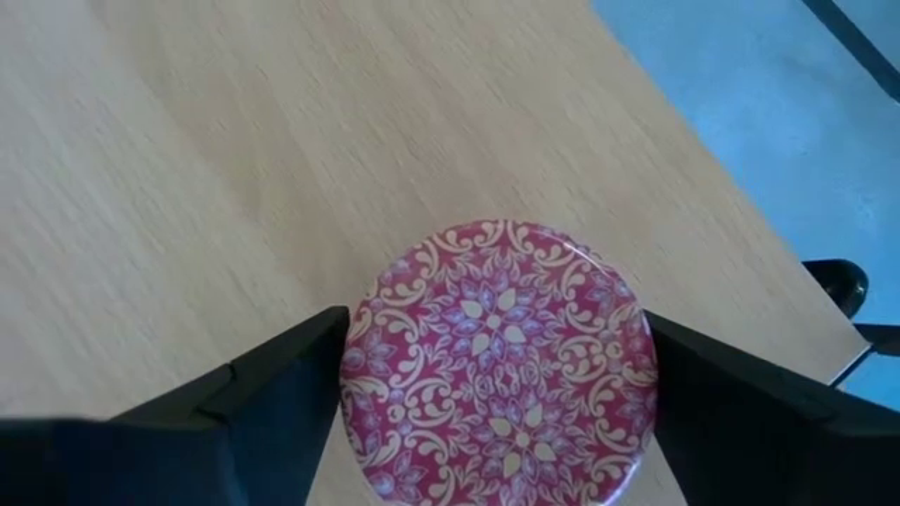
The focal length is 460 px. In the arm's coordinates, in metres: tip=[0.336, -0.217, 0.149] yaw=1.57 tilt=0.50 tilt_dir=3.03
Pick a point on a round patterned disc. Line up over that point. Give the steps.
Round patterned disc: at (498, 367)
Spot straight below the gripper: (492, 328)
Error right in the image ≈ -0.003 m
Error up in the image ≈ -0.006 m
Image right, in the arm's axes = (cos(yaw), sin(yaw)) = (cos(1.57), sin(1.57)) = (0.001, 1.000)
Image up, in the arm's axes = (-sin(yaw), cos(yaw)) = (-1.000, 0.001)
Move = error right × image right + error up × image up = -0.003 × (0.001, 1.000) + (-0.006) × (-1.000, 0.001) = (0.006, -0.003) m
Target = tip + move = (0.336, -0.217) + (0.006, -0.003) = (0.342, -0.220) m
Length of the move = √(0.006² + (-0.003)²) = 0.007 m
Lined up already (within 0.02 m)? 0.007 < 0.02, so yes
